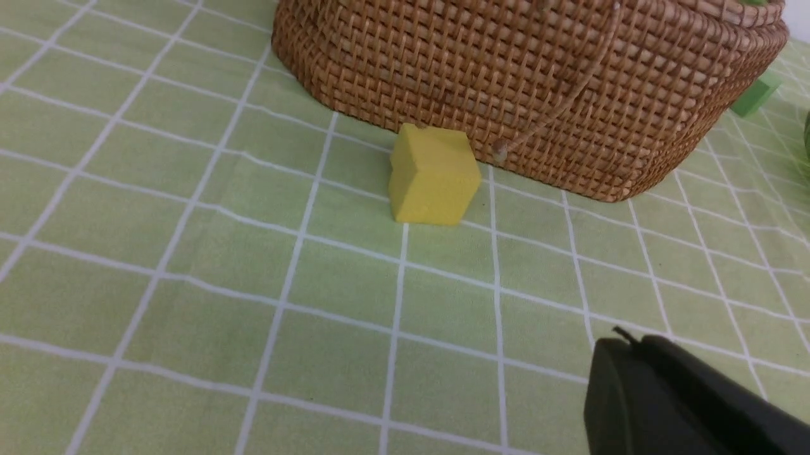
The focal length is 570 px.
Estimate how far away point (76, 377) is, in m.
0.180
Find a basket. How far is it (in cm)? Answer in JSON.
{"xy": [537, 83], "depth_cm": 27.7}
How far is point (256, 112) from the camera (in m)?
0.298
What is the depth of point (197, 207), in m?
0.244
